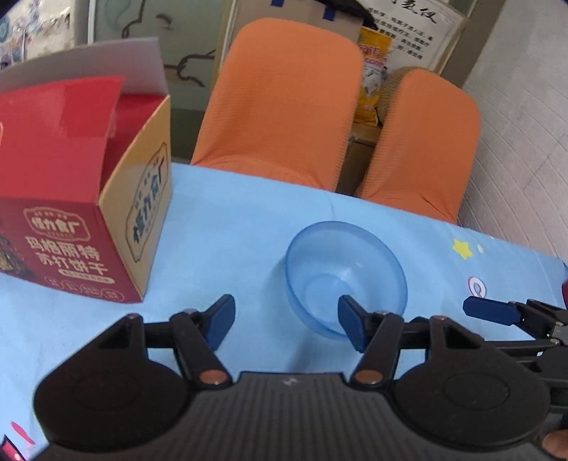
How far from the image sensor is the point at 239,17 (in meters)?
0.629

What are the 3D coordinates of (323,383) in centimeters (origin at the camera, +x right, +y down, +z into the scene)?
(0.7, 3.6, 5.7)

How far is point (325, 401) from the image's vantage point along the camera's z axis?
51mm

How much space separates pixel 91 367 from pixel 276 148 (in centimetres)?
66.3

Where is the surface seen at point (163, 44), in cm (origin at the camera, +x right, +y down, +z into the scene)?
(-56.9, -84.2, 82.5)

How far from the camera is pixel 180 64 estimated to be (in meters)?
0.920

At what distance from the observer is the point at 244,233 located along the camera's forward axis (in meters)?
0.235

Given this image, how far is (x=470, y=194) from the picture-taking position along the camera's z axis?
86.1 cm

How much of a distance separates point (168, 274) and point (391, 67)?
3.744 feet

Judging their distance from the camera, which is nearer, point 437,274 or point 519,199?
point 437,274

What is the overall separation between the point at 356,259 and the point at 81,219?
0.205m

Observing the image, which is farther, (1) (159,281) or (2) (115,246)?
(1) (159,281)

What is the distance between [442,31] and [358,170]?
2.450ft

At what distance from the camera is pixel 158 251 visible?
200mm

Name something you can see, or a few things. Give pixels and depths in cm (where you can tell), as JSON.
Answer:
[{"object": "clear blue plastic bowl", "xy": [346, 273]}, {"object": "blue star-print tablecloth", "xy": [231, 241], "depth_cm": 22.5}]

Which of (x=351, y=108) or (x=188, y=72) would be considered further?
(x=188, y=72)

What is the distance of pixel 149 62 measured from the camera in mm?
123

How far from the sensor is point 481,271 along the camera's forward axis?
295 millimetres
